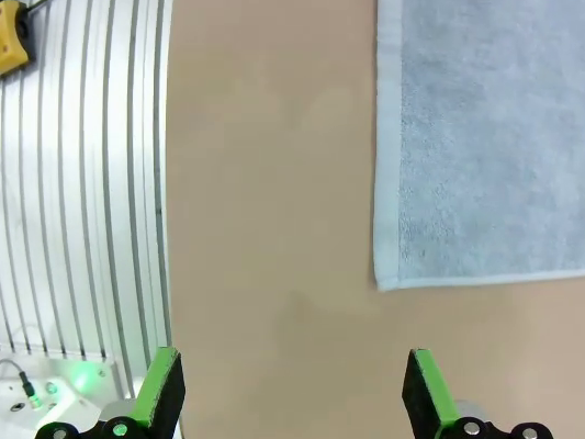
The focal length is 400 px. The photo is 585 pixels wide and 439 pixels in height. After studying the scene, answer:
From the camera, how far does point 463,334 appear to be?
11.81 inches

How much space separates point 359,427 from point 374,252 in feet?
0.52

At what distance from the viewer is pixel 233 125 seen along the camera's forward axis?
26.9 cm

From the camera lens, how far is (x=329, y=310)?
11.47 inches

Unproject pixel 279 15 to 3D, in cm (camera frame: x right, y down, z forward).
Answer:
(-1.0, -14.6, 25.9)

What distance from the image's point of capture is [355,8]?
0.26 metres

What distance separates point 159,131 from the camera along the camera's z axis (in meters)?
0.40

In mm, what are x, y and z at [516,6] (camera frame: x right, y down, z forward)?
(186, -183, 262)

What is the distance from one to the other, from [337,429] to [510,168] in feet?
0.86

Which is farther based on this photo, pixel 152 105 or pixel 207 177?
pixel 152 105

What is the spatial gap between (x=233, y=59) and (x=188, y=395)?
262 mm

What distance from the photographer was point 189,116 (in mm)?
267

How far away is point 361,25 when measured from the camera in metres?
0.26

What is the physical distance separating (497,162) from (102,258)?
0.41 m

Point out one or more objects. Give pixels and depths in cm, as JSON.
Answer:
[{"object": "towel", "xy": [508, 126], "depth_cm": 27.7}]

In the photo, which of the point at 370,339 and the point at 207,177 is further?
the point at 370,339

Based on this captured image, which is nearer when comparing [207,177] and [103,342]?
[207,177]

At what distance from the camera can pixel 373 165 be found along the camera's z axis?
10.93 inches
